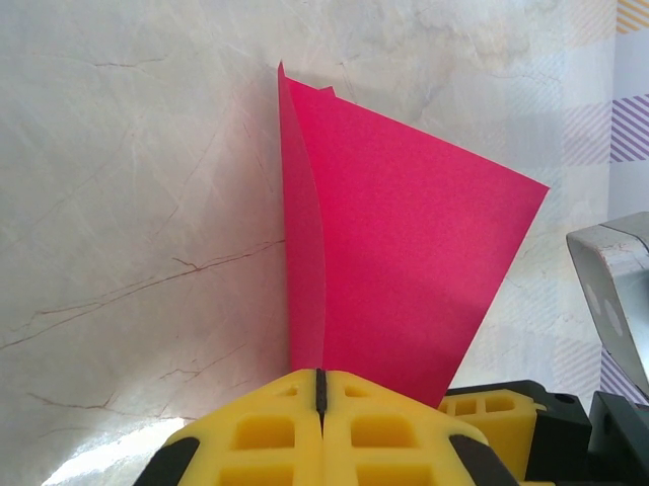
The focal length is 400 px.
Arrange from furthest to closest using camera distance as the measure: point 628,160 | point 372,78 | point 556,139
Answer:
point 628,160, point 556,139, point 372,78

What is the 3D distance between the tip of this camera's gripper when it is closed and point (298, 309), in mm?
39

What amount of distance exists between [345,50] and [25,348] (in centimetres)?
13.5

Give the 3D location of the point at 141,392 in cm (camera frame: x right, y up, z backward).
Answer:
(-4.5, -3.7, -10.0)

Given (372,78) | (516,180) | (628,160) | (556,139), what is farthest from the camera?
(628,160)

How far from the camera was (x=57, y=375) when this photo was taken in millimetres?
87

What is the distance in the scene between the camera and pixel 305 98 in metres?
0.12

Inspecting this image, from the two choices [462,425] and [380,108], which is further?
[380,108]

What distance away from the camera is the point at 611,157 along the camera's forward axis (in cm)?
51.2

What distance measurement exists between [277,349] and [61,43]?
10.0cm

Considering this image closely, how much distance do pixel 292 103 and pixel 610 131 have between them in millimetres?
549

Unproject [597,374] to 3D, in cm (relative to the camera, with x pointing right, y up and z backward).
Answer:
(36.1, -16.8, -50.9)

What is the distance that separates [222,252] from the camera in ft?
0.38

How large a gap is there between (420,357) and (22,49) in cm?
12.5

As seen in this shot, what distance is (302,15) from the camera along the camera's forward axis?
0.13m

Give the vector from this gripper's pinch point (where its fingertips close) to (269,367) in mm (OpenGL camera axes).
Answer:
(-17, -5, -36)

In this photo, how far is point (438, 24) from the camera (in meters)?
0.19

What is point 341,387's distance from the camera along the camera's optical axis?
0.263 feet

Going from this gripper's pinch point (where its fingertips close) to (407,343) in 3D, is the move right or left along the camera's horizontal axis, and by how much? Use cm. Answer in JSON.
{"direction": "right", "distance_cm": 2.6}

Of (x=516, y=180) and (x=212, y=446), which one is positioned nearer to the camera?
(x=212, y=446)

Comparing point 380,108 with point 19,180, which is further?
point 380,108

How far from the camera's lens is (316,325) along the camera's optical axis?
0.12 meters

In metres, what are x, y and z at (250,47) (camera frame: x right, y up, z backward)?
(-0.020, 0.059, -0.119)

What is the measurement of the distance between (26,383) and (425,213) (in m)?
0.10

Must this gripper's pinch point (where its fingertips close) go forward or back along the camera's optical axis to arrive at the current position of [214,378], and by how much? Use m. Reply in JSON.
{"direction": "forward", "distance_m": 0.022}

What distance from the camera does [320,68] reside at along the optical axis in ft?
0.46

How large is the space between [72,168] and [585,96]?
0.48m
